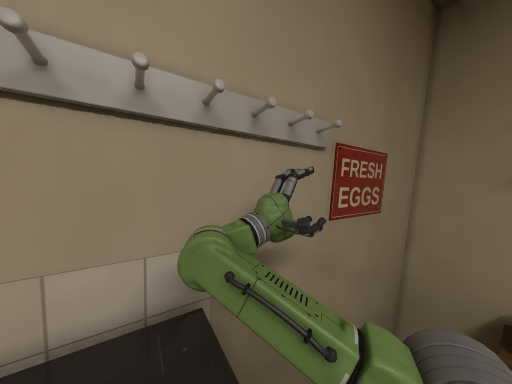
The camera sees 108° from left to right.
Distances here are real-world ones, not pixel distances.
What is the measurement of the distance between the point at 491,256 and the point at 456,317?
0.388 metres

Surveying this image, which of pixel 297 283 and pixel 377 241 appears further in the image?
pixel 377 241

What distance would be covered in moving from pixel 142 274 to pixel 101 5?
1.640ft

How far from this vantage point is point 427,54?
3.510 ft

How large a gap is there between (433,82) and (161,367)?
169.6cm

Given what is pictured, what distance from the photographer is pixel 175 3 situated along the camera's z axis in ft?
1.236

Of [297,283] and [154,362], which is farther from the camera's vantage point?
[297,283]

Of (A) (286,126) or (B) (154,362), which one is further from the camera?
(A) (286,126)

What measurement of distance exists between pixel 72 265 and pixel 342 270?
2.942ft

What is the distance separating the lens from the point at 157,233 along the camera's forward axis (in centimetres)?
40.6

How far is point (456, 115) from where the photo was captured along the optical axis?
1.014m

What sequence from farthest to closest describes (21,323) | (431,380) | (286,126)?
(286,126) > (21,323) > (431,380)

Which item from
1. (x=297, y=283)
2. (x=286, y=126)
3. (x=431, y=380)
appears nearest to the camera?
(x=431, y=380)

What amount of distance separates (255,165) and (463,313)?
1.409 metres

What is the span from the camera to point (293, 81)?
0.563 meters

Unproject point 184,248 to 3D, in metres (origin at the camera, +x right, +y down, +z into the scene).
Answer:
(-0.094, 0.074, 0.245)

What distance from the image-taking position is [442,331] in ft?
0.668

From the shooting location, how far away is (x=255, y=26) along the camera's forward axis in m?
0.476

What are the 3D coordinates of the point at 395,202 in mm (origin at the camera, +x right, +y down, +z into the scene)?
(789, 59, 1058)

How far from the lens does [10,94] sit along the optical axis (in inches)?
10.89

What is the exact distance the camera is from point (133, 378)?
28.5 cm

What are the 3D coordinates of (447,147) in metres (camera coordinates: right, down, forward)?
(1.068, -0.248, 1.045)

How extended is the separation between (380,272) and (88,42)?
4.650 feet
